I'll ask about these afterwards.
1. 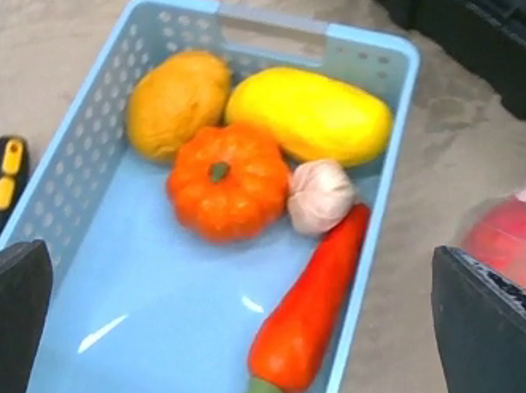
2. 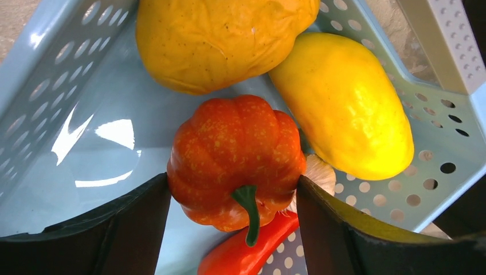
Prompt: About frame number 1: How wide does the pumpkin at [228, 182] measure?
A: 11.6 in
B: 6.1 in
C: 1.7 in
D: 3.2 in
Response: D

